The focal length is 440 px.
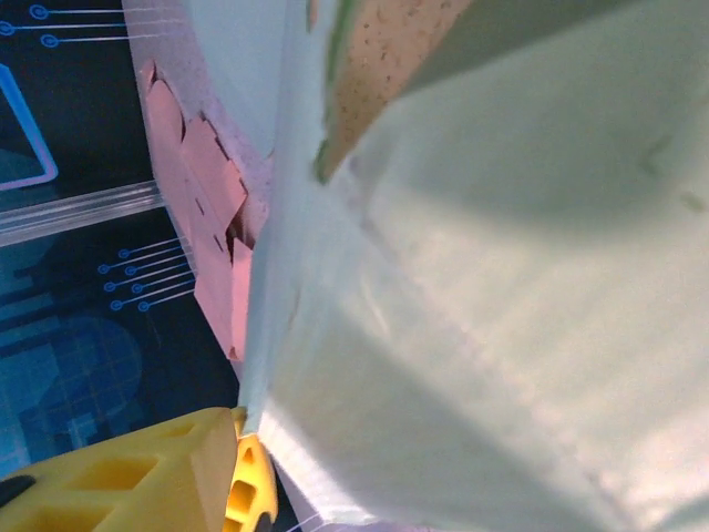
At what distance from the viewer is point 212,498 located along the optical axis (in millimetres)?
80

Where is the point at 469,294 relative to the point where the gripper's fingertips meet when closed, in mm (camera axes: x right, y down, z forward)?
(33, -27, 40)

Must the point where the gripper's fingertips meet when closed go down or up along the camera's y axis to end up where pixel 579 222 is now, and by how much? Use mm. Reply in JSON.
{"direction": "up", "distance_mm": 45}

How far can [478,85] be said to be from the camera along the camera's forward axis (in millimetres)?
106

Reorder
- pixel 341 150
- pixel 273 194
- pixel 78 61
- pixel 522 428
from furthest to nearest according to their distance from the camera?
pixel 78 61, pixel 273 194, pixel 341 150, pixel 522 428

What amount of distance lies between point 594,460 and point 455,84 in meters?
0.090

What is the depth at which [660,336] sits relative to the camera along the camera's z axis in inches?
3.45

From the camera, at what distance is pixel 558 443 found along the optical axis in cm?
7.2

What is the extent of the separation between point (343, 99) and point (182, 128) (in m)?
0.310

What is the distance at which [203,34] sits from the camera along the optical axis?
0.281 meters

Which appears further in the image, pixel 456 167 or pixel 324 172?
pixel 324 172

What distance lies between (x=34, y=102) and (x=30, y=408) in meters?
0.437

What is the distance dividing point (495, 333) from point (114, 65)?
659 mm

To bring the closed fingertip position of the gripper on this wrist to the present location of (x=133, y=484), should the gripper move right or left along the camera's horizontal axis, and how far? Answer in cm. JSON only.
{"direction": "left", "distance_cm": 3.9}

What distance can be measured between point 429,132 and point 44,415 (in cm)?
74.6

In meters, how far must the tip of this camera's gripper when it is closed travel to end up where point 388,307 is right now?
0.091

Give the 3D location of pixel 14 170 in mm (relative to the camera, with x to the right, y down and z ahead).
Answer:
(-523, -154, 658)

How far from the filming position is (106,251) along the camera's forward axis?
30.24 inches

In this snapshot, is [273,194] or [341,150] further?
[273,194]

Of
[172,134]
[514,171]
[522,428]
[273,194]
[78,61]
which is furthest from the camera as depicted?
[78,61]

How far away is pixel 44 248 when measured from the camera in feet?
2.422

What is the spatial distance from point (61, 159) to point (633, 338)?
810 millimetres

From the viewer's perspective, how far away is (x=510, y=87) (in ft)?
0.323

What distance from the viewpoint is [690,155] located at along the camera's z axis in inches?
2.89

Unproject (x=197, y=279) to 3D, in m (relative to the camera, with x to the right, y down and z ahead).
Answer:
(-0.190, 0.011, 0.520)

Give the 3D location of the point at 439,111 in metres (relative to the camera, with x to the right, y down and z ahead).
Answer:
(0.023, -0.044, 0.120)
